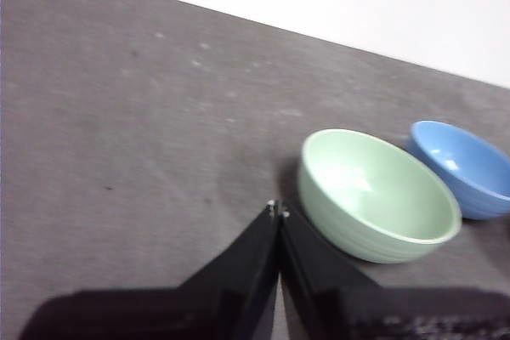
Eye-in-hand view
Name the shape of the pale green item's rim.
Rounded, like an oval
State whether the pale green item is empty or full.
Empty
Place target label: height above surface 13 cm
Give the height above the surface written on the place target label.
13 cm
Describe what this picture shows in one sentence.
A dark gripper points toward a speckled grey-brown surface with a pale green bowl and a blue bowl on the right.
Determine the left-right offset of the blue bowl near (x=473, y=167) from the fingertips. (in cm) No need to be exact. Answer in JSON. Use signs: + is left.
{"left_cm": -24}
